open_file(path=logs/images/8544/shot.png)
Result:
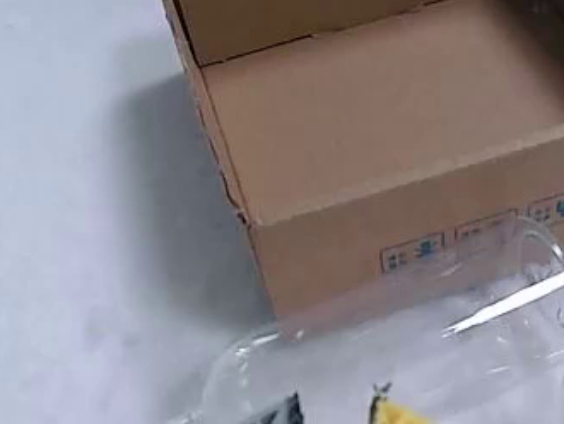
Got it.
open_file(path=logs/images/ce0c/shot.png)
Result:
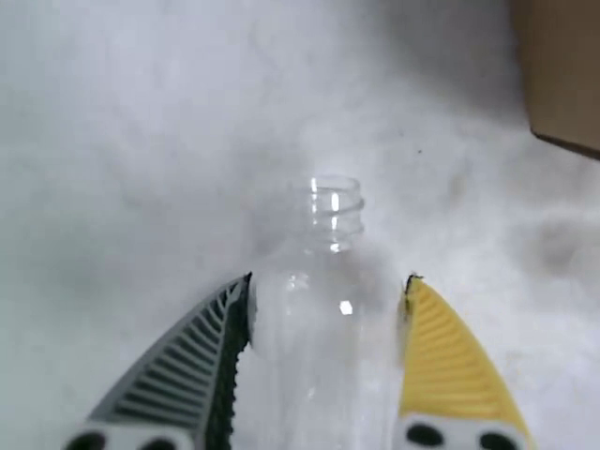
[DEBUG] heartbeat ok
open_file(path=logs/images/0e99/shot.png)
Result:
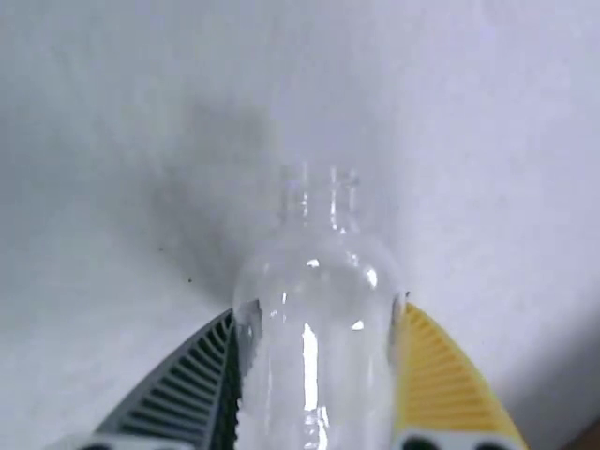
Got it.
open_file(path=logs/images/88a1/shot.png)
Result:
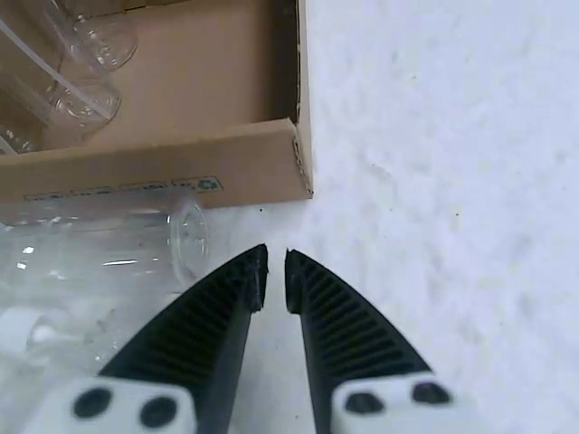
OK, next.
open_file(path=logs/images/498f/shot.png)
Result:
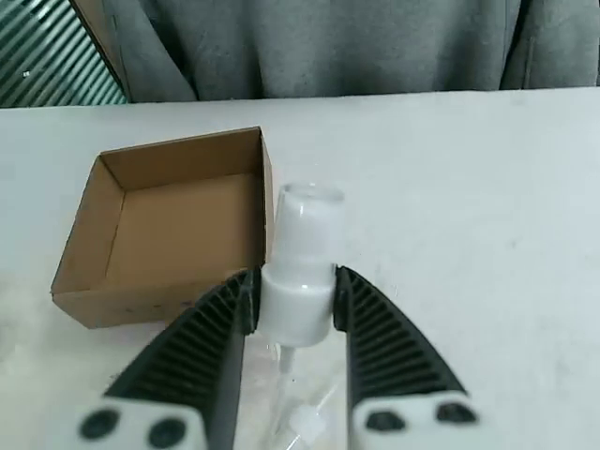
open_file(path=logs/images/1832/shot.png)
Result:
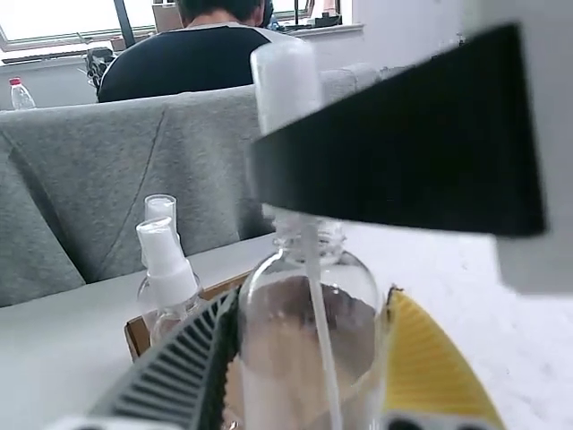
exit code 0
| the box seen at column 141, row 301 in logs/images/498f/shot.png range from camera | 32.7 centimeters |
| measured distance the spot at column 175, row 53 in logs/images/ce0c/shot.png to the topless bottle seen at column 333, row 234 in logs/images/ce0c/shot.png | 6.7 centimeters |
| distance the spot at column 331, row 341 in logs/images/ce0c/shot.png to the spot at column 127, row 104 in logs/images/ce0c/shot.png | 9.3 centimeters |
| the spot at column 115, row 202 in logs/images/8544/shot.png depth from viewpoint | 27.8 centimeters |
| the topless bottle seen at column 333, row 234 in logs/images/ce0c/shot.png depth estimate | 12.5 centimeters |
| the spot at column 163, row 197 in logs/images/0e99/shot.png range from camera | 12.0 centimeters |
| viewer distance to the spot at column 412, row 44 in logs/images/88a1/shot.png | 21.9 centimeters |
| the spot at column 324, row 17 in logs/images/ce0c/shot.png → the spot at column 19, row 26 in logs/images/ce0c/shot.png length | 8.4 centimeters |
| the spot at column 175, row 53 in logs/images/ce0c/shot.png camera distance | 11.6 centimeters |
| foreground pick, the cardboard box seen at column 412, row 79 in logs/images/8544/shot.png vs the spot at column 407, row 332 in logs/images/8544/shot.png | The spot at column 407, row 332 in logs/images/8544/shot.png |
